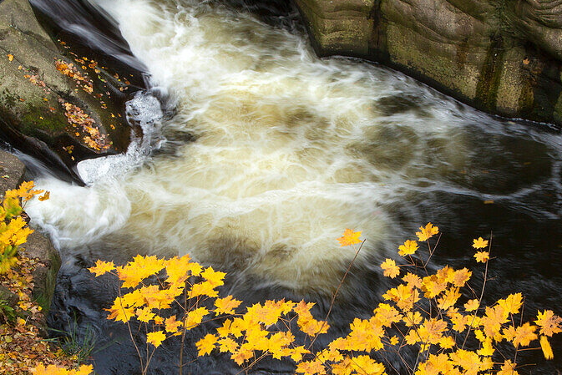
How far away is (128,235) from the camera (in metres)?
5.90

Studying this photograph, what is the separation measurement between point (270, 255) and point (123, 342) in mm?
1649

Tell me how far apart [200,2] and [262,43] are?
1.40m

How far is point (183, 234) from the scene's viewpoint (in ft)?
19.5

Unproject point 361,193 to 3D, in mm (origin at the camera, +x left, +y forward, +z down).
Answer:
(-939, 6647, 68)

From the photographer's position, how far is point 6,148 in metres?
6.32

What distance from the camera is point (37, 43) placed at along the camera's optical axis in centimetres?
691

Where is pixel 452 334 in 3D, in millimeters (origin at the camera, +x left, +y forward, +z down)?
(-1509, 4988, 1295)

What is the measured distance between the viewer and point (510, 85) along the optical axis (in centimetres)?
788

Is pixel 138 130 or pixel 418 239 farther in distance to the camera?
pixel 138 130

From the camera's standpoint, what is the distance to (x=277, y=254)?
5.74 metres

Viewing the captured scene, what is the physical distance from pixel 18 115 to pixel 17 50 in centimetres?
86

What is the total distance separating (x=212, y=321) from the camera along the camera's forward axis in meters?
5.02

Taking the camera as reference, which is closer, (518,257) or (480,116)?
(518,257)

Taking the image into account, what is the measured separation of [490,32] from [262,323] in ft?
17.6

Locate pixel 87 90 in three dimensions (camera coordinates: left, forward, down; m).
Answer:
(2.37, 7.02, -1.19)

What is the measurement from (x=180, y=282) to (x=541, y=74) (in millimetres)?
6138

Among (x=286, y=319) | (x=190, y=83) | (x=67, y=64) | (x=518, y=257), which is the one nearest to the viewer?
(x=286, y=319)

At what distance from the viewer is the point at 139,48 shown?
8.58 m

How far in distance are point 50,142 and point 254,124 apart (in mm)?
2546

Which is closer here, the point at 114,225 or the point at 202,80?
the point at 114,225

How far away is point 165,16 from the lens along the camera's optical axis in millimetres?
9207

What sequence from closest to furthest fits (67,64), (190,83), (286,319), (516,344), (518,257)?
(516,344) < (286,319) < (518,257) < (67,64) < (190,83)
